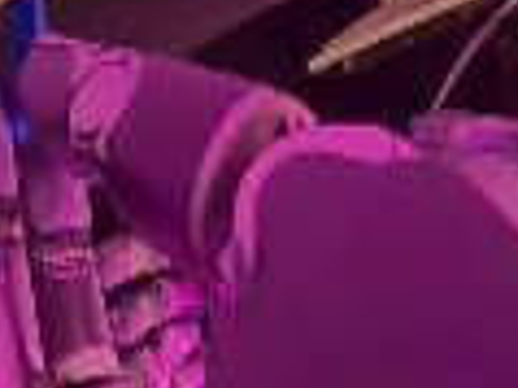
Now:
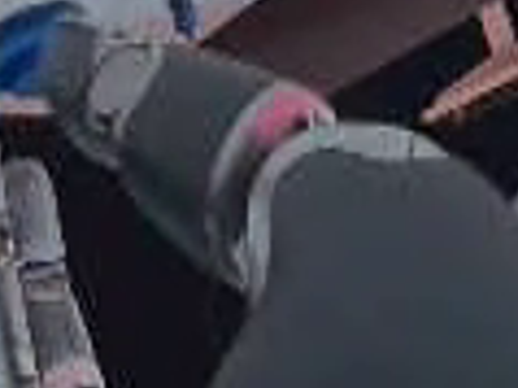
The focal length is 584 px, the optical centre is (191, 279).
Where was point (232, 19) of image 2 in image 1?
out of view
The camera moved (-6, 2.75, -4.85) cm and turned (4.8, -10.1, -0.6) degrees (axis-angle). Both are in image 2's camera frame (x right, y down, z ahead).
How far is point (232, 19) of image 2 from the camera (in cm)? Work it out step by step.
In image 1: out of view, so can't triangulate
Depth ~ 39.3 cm
